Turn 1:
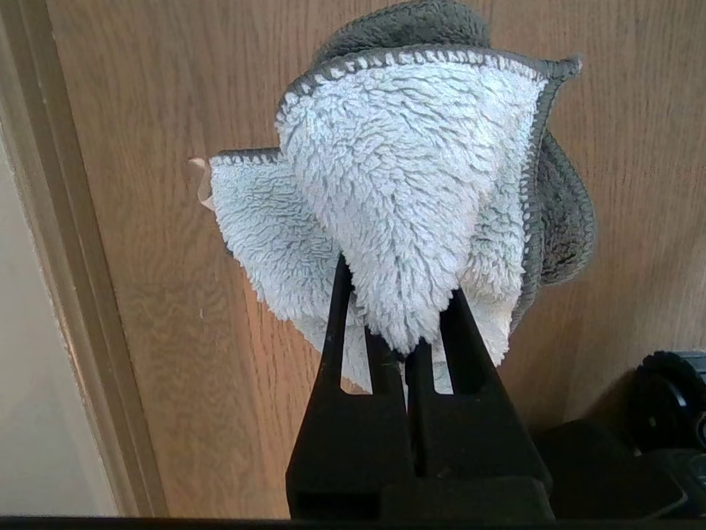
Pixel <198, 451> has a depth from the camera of 615 mm.
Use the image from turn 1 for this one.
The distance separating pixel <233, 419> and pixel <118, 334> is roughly 172 mm.
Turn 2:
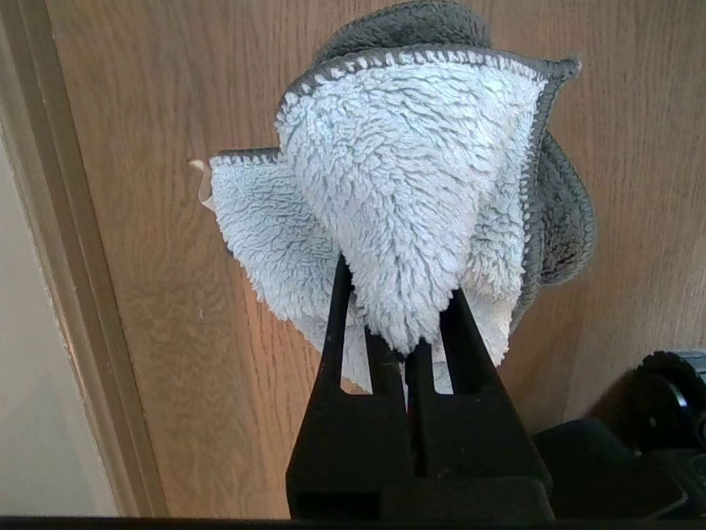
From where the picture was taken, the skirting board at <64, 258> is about 447 mm away.
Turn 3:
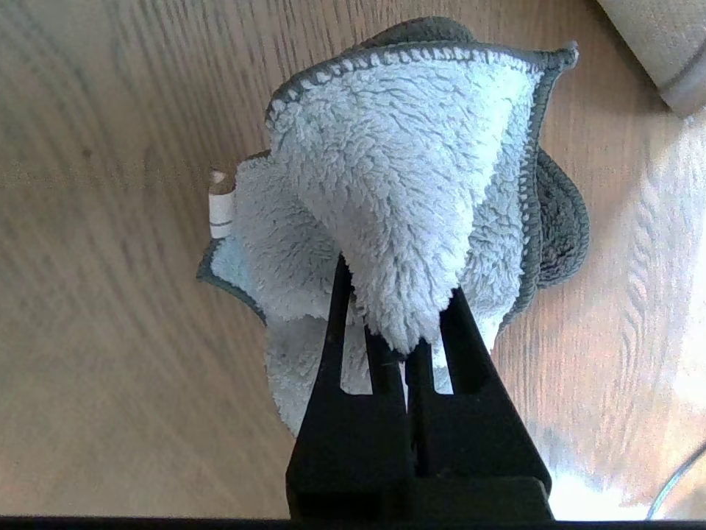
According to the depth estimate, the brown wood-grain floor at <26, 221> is 202 mm from the camera.
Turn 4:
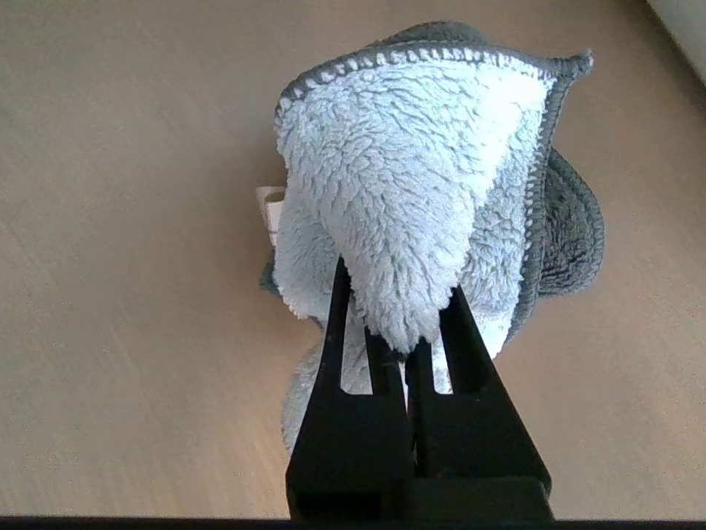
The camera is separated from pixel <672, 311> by 327 mm.
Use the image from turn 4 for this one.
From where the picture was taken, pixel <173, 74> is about 253 mm away.
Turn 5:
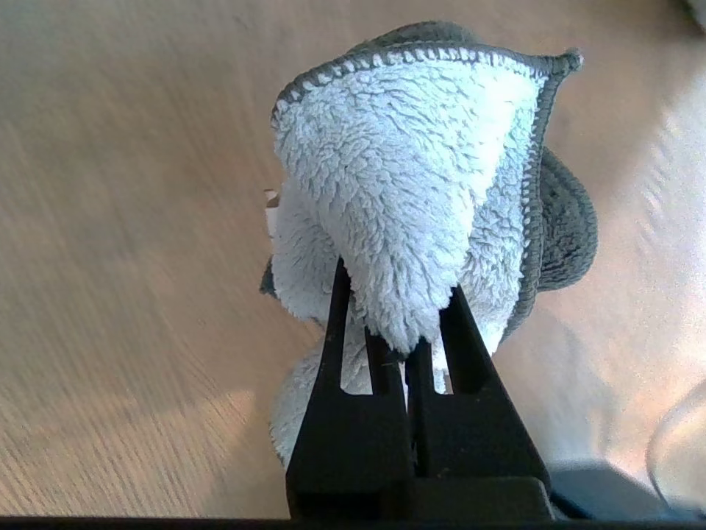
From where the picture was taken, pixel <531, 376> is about 472 mm away.
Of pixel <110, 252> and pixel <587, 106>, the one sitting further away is pixel <587, 106>.
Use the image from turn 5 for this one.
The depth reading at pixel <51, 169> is 281 mm.
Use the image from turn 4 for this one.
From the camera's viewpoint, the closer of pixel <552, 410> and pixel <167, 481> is pixel <167, 481>.
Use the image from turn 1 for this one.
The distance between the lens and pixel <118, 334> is 531 mm.
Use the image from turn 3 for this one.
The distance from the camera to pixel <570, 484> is 496 mm.
